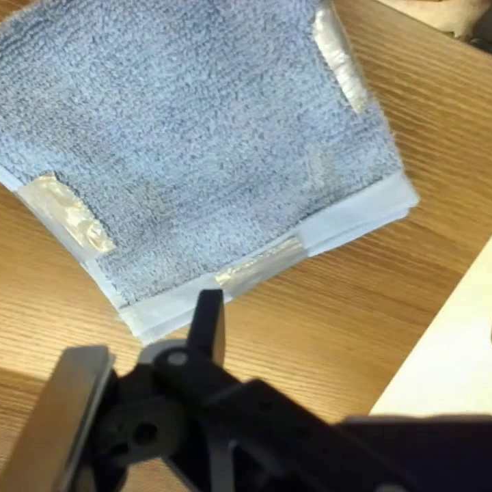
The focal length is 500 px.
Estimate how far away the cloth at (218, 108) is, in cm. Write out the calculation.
Actual span ≈ 16.6 cm
Edge pixels: (27, 204), (325, 56)
Span in the image = √((325 - 27)² + (204 - 56)²) = 333 px
Distance = focal length · actual span / span in the image = 500 · 16.6 / 333 = 24.9 cm
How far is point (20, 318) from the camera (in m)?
0.31
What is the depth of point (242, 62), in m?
0.23
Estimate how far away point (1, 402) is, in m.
0.34
